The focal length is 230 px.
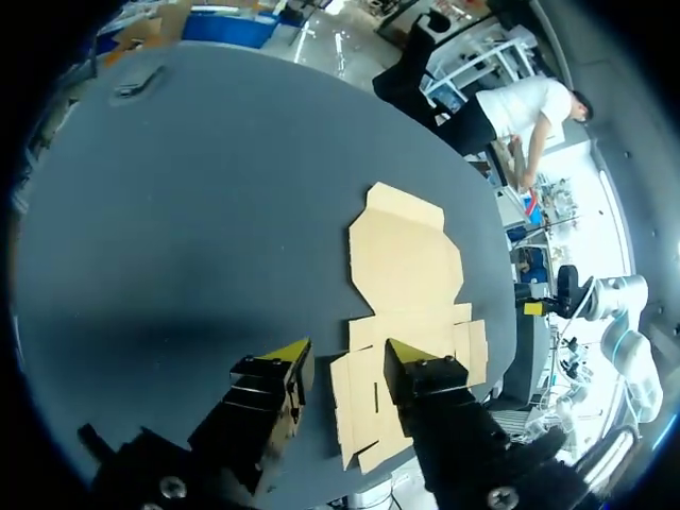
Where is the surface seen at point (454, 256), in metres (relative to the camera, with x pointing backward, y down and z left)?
(-0.402, -0.012, -0.203)

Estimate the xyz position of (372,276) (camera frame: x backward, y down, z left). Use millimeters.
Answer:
(-276, 17, -28)

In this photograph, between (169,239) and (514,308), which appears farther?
(514,308)

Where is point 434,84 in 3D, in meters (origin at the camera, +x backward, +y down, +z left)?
(-1.945, -2.181, -1.032)

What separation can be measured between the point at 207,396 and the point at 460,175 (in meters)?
0.688

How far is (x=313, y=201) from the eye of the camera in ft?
0.821

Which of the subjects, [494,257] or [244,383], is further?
[494,257]

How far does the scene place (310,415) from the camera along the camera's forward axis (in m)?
0.193

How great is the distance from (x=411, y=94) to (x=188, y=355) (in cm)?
169.8

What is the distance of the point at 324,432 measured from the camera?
0.195 m

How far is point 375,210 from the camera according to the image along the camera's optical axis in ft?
0.998

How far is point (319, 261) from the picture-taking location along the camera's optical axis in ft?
0.784

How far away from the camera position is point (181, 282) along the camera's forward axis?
0.155 metres

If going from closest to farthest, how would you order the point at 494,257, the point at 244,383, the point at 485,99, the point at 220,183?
1. the point at 244,383
2. the point at 220,183
3. the point at 494,257
4. the point at 485,99

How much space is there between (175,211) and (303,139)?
7.18 inches

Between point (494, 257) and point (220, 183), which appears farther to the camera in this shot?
point (494, 257)

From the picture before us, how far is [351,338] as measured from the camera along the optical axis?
234 millimetres

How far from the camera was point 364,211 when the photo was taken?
292 mm

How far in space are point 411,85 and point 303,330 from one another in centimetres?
156.9

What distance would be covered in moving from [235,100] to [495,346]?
751mm

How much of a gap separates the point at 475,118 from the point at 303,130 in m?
1.055

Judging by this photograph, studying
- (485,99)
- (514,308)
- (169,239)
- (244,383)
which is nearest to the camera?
(244,383)

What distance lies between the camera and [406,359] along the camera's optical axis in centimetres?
8.6
